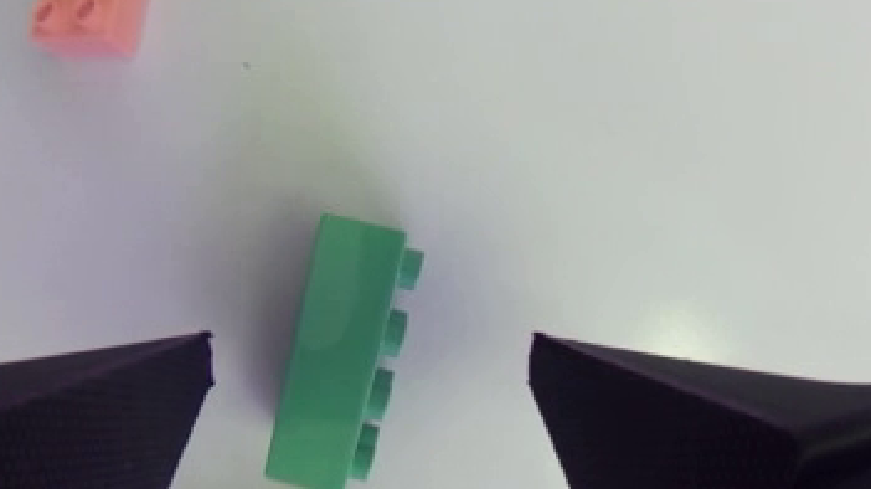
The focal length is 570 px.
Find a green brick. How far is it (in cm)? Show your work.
Location: (363, 264)
Opposite edges: (292, 345), (377, 365)
Size in pixels = √((377 - 292)² + (365 - 345)²) = 87 px
True size ≈ 1.9 cm
Distance = focal length · true size / size in pixels = 570 · 1.9 / 87 = 12.4 cm
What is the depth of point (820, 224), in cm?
14.3
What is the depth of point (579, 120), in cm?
15.1
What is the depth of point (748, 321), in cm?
14.2
